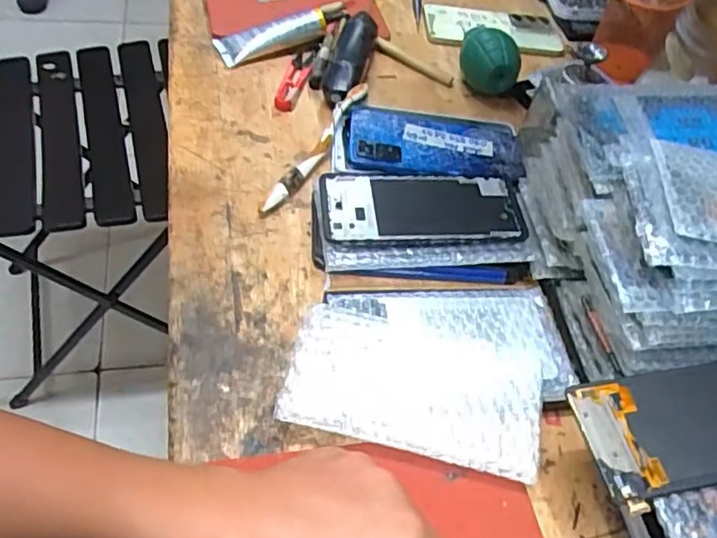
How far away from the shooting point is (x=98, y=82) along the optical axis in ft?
3.105

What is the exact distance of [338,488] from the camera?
30.2cm

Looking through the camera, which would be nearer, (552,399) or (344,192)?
(552,399)

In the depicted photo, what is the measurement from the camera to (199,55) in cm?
62.8

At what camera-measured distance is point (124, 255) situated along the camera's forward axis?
1273 millimetres

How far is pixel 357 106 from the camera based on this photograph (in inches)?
22.99

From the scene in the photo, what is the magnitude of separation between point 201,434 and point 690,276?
0.309 meters

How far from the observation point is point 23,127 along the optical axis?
924 mm

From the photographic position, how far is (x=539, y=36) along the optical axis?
29.15 inches

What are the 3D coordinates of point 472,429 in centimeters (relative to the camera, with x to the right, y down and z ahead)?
(7.2, 10.1, 40.3)

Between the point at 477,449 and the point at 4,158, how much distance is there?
0.845 meters

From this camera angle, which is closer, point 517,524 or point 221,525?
point 221,525

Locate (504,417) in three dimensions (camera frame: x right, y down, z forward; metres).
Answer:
(0.094, 0.096, 0.410)

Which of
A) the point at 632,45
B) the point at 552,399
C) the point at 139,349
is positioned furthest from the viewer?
the point at 139,349

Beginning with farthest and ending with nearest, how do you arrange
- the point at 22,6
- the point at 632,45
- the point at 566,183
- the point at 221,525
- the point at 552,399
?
the point at 22,6 → the point at 632,45 → the point at 566,183 → the point at 552,399 → the point at 221,525

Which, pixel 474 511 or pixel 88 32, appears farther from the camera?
pixel 88 32

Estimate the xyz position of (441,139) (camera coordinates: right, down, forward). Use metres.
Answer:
(0.076, -0.118, 0.581)

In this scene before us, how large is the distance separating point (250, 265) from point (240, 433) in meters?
0.135

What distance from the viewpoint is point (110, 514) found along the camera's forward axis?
11.31 inches

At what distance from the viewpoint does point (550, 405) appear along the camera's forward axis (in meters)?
0.440

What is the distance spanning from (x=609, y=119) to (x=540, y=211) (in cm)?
9.6

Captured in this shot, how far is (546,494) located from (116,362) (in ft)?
2.979

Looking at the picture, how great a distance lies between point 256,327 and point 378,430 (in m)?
0.117
